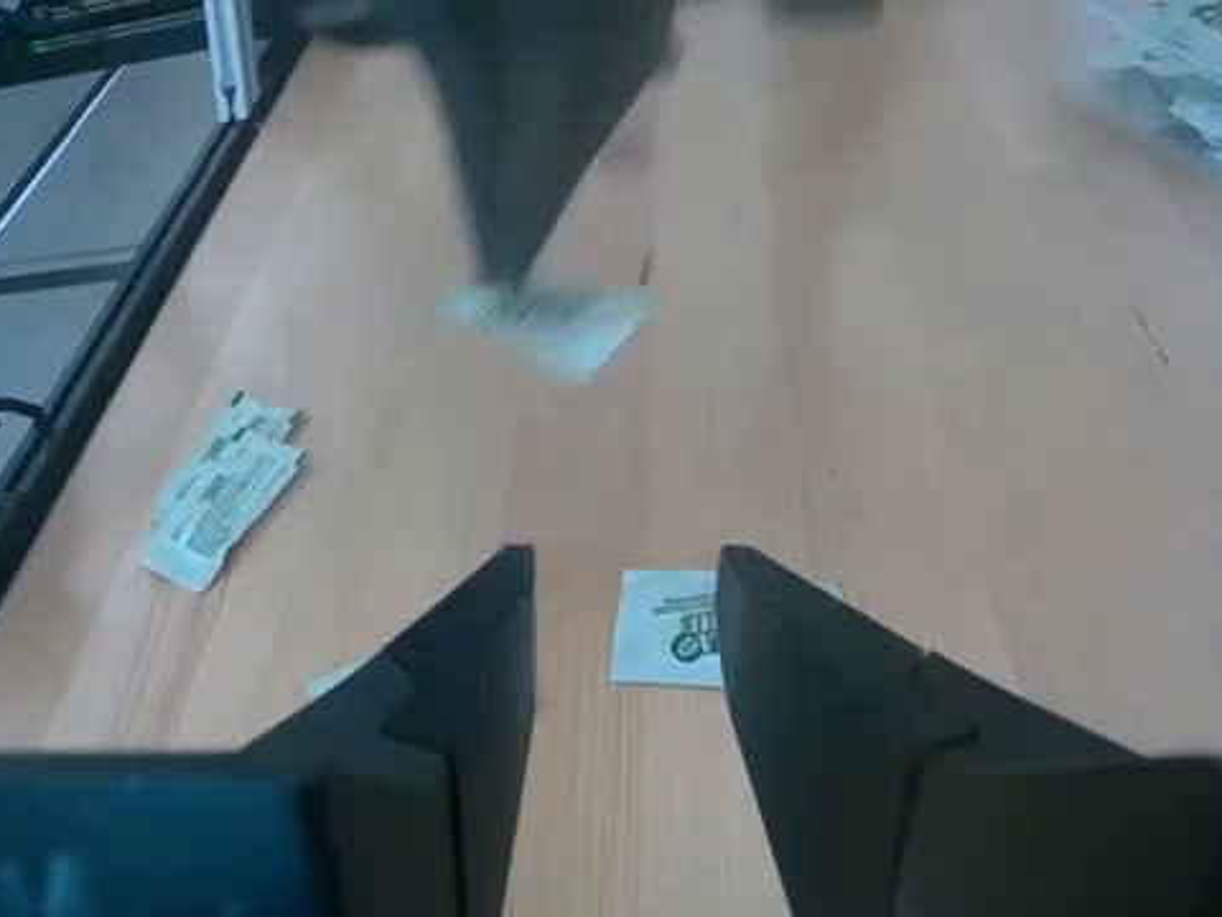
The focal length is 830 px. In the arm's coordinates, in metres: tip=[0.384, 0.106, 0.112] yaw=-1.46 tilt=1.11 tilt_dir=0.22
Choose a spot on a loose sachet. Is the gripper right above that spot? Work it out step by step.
Loose sachet: pixel (665, 627)
Going straight down, the gripper lands at: (705, 868)
Offset right in the picture ~ -0.003 m
Offset up in the picture ~ 0.063 m
Picture right, in the arm's axes = (cos(yaw), sin(yaw)) = (cos(-1.46), sin(-1.46)) = (0.111, -0.994)
Picture up, in the arm's axes = (-sin(yaw), cos(yaw)) = (0.994, 0.111)
Move = offset right * picture right + offset up * picture up = -0.003 * (0.111, -0.994) + 0.063 * (0.994, 0.111) = (0.062, 0.010) m
New position = tip + move = (0.384, 0.106) + (0.062, 0.010) = (0.446, 0.116) m
Length of the move = sqrt(0.062**2 + 0.010**2) = 0.063 m
Lined up (within 0.02 m)? 0.063 >= 0.02, so no
